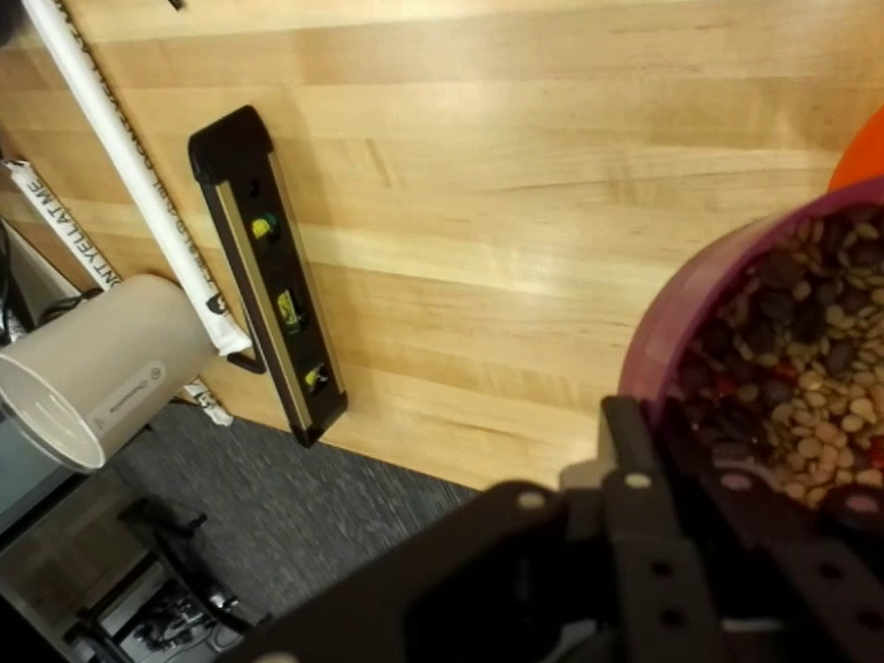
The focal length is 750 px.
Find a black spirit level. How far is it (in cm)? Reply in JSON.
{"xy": [271, 275], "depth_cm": 43.1}
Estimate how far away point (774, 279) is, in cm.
20.1
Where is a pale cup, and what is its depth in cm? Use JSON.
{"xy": [128, 350], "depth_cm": 50.5}
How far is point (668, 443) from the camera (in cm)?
14.5
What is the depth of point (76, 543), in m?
4.34
